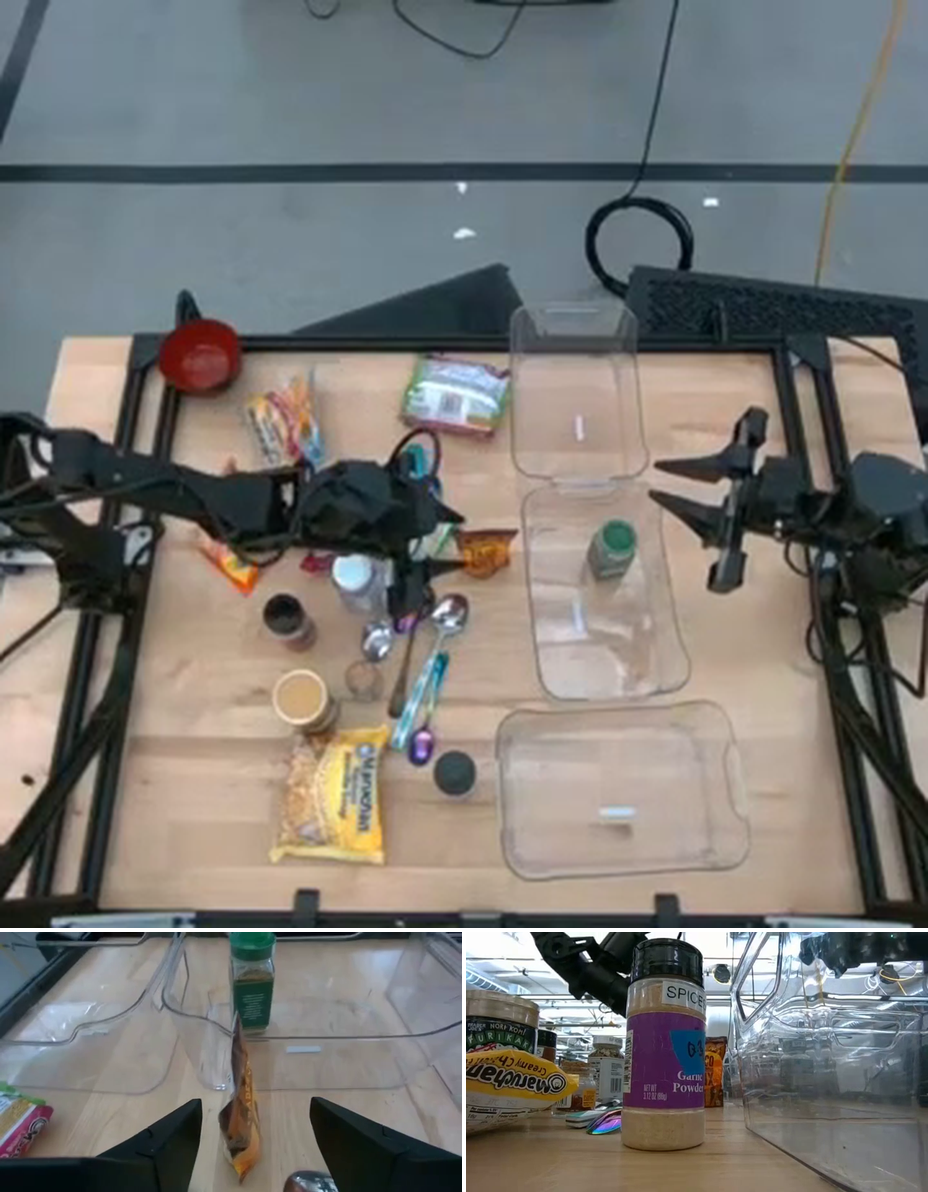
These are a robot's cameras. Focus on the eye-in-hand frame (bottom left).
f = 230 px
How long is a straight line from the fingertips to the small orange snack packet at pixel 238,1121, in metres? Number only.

0.011

